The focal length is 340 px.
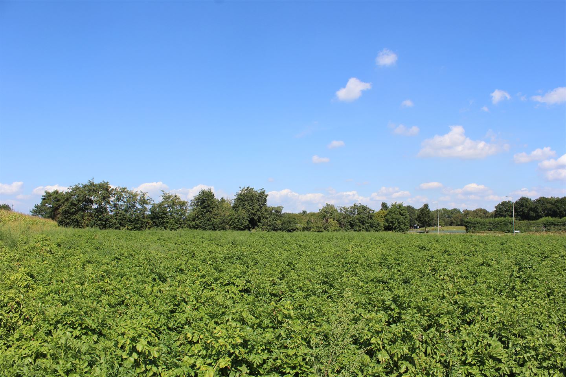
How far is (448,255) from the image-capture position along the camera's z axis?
18.4 meters

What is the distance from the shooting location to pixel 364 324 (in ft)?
19.9

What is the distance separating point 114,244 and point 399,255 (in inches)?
636

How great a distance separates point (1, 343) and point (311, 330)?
16.5ft

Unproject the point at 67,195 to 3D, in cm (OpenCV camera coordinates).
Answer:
(-3351, 107, 5288)

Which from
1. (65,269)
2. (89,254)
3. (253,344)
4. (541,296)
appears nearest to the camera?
(253,344)

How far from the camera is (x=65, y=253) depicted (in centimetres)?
1541

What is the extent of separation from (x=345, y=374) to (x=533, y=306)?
16.9 feet

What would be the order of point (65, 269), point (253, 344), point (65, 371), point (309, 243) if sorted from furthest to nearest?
1. point (309, 243)
2. point (65, 269)
3. point (253, 344)
4. point (65, 371)

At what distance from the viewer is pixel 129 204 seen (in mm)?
54594

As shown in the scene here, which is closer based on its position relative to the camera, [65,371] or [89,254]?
[65,371]

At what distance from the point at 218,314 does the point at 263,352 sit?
66.4 inches

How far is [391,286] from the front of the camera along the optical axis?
8828 millimetres

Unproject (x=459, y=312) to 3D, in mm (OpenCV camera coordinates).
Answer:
(3748, 2631, 7203)

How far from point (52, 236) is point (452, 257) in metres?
25.3

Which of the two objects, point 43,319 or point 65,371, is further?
point 43,319

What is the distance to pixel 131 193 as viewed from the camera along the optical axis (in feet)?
180

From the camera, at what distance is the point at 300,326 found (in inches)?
212

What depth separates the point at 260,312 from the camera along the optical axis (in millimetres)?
6184

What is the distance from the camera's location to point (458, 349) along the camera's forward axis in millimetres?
5668

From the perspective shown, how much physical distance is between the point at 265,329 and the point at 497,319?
4217mm

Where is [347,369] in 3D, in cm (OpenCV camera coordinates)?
(92, 261, 488)

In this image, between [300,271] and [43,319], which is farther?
[300,271]
